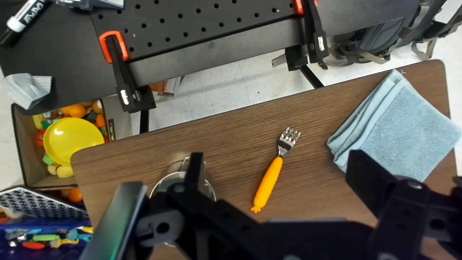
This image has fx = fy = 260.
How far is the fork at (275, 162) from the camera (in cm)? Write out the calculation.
True size ≈ 15.7 cm
Edge pixels: (252, 211), (293, 128)
Size in the image = √((293 - 252)² + (211 - 128)²) = 93 px
Distance = focal length × true size / size in the image = 260 × 15.7 / 93 = 43.9 cm
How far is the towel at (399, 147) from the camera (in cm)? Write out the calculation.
True size ≈ 16.2 cm
Edge pixels: (356, 108), (428, 174)
Size in the image = √((428 - 356)² + (174 - 108)²) = 98 px
Distance = focal length × true size / size in the image = 260 × 16.2 / 98 = 43.0 cm
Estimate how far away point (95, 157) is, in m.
0.430
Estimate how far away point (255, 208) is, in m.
0.455
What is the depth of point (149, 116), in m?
1.146
